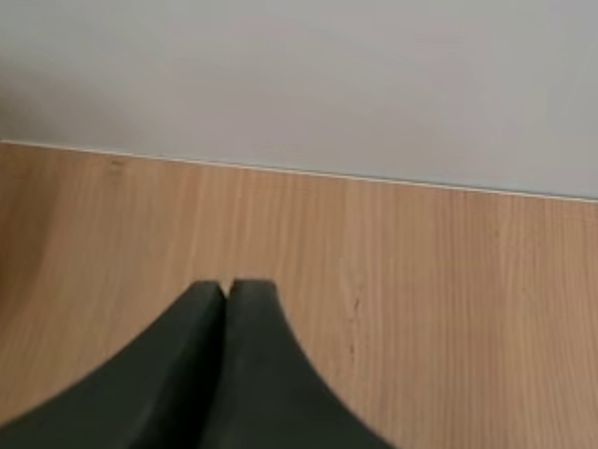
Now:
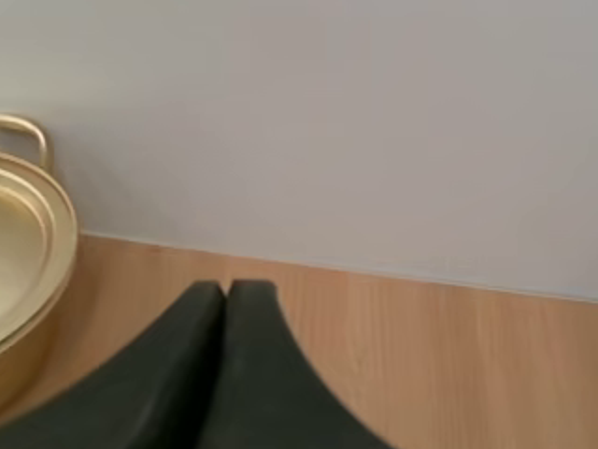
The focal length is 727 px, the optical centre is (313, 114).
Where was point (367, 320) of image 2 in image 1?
[366, 243]
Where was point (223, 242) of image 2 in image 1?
[195, 149]
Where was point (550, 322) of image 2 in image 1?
[589, 234]
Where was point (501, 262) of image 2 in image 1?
[533, 166]
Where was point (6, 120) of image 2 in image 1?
out of view
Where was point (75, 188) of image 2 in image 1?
[9, 98]
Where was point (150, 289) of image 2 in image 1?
[111, 213]
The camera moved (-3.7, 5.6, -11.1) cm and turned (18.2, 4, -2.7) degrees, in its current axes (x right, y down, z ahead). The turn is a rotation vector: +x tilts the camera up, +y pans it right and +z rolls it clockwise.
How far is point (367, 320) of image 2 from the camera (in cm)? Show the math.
In image 1: (366, 243)
Lens distortion: small
Without the rotation = (366, 243) rotated by (-18.2, -4, 2.7) degrees = (305, 506)
Disparity in y = 506 - 320 = 186 px
Pixels from centre = 506 - 114 = 392 px
Depth = (focal length · move down - pixels from centre · move ahead) / disparity = (727 · 5.6 - 392 · (-11.1)) / 186 = (4071.2 - (-4351.2)) / 186 = 8422.4 / 186 = 45.3 cm
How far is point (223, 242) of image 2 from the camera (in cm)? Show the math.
In image 1: (195, 149)
Lens distortion: small
Without the rotation = (195, 149) rotated by (-18.2, -4, 2.7) degrees = (124, 387)
Disparity in y = 387 - 242 = 145 px
Pixels from centre = 387 - 114 = 273 px
Depth = (focal length · move down - pixels from centre · move ahead) / disparity = (727 · 5.6 - 273 · (-11.1)) / 145 = (4071.2 - (-3030.3)) / 145 = 7101.5 / 145 = 49.0 cm
